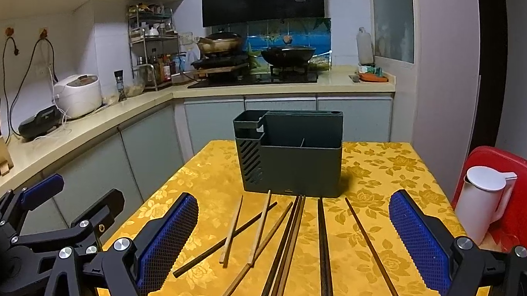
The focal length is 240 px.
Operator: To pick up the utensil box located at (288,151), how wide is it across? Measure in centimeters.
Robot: 20.7
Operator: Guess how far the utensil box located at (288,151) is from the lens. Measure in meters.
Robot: 0.451
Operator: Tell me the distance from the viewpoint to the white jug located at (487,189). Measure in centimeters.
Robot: 44.9
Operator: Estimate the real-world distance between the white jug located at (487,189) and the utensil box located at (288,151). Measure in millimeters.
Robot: 528
